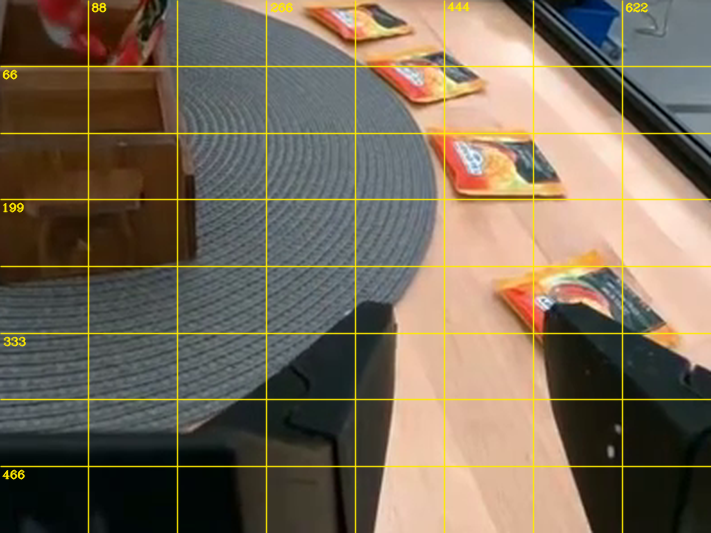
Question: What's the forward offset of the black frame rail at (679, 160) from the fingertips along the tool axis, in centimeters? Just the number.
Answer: 31.1

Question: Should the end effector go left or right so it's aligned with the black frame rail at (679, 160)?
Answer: right

